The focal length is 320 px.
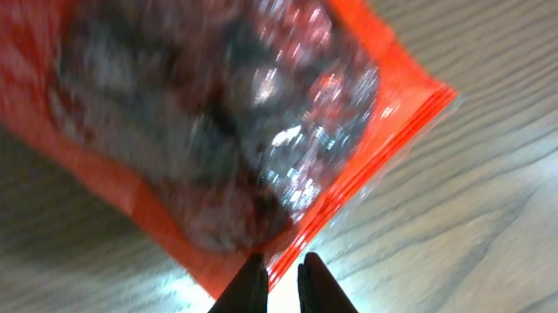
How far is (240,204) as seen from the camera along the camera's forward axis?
9.6cm

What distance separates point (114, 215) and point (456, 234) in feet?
0.485

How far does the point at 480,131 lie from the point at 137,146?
5.72 inches

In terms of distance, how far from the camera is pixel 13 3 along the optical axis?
85 mm

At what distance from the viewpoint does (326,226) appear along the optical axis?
132 millimetres

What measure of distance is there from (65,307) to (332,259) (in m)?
0.100

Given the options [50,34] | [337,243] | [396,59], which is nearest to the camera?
[50,34]

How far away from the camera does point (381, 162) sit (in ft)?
0.380

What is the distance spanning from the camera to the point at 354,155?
106 millimetres

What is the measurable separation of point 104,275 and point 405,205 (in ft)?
0.401

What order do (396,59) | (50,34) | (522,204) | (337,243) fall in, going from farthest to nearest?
(522,204) > (337,243) > (396,59) > (50,34)

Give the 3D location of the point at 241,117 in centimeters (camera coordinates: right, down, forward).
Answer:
(-1.1, -1.1, 9.0)

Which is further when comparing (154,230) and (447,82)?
(447,82)

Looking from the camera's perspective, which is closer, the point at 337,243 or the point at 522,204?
the point at 337,243

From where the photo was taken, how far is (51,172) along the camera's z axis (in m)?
0.103

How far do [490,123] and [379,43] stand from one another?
78 mm

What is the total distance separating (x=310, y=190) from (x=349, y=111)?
0.090 feet

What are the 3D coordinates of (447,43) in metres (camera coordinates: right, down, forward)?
(0.072, -0.049, 0.137)

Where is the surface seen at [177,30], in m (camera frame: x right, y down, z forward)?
(-0.027, -0.034, 0.087)

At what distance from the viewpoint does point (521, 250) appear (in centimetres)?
16.3

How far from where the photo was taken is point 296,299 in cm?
13.3

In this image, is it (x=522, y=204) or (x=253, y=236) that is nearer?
(x=253, y=236)

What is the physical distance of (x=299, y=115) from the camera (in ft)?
0.309
